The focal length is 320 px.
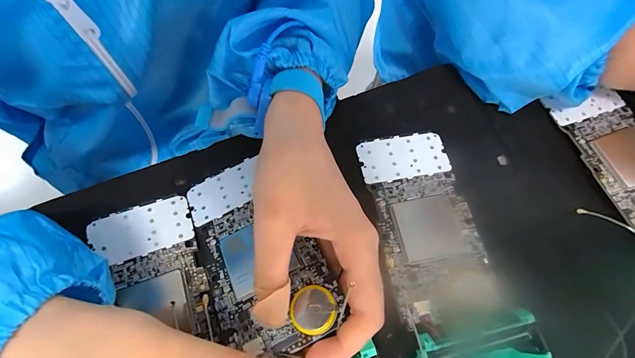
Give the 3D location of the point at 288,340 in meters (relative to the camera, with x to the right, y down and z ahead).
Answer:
(-0.015, 0.083, 0.166)

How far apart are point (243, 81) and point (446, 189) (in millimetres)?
159

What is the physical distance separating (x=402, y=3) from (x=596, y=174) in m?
0.34

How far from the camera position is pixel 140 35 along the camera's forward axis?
20.8cm

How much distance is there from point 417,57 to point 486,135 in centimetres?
25.5

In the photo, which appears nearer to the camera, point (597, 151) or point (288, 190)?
point (288, 190)

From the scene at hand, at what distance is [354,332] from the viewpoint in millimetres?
153

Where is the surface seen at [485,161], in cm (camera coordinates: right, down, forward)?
(12.9, -1.3, 24.8)

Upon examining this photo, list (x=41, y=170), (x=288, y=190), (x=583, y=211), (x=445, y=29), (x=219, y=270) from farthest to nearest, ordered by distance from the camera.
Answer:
(x=41, y=170) → (x=445, y=29) → (x=583, y=211) → (x=219, y=270) → (x=288, y=190)

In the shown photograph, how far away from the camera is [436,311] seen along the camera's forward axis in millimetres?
194

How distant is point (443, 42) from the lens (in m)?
0.26

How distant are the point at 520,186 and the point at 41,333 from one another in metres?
0.28

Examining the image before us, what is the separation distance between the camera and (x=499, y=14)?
0.21 meters

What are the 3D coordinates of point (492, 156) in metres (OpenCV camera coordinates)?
(0.133, -0.017, 0.245)

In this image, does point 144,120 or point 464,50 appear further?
point 144,120

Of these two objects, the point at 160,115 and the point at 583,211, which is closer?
the point at 583,211

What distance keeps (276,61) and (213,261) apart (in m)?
0.13

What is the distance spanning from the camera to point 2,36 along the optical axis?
0.18 metres

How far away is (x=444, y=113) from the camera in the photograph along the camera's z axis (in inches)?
10.02

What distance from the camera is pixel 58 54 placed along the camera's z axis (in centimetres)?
19.2

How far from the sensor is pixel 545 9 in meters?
0.21

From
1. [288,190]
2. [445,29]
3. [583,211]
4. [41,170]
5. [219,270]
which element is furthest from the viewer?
[41,170]

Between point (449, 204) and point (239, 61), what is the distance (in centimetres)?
17.1
